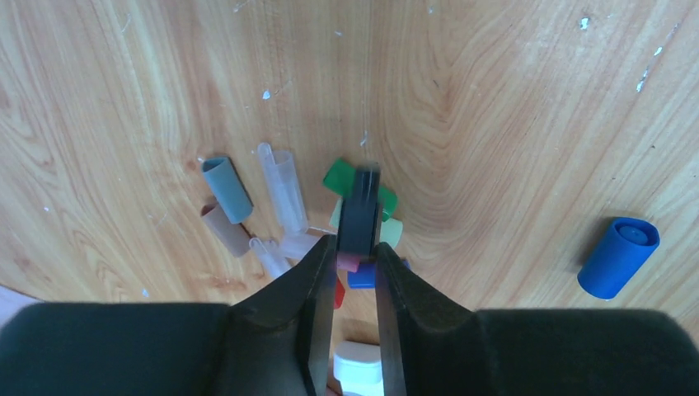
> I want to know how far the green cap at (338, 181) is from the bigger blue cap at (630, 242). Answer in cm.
Approximately 10.7 cm.
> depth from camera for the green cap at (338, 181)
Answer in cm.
Approximately 14.2 cm.
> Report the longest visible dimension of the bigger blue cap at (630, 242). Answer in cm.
Approximately 3.4 cm.
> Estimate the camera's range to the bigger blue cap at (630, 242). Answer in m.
Approximately 0.122 m.
